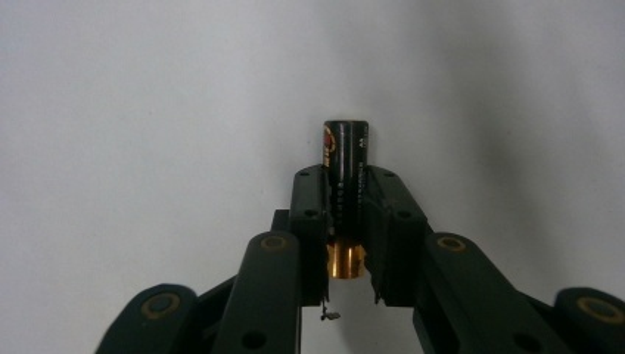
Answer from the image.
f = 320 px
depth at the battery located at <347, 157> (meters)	0.087
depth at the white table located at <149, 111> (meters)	0.109
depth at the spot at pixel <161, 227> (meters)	0.113
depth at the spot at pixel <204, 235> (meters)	0.114
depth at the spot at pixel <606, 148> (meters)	0.110
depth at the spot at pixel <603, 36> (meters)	0.106
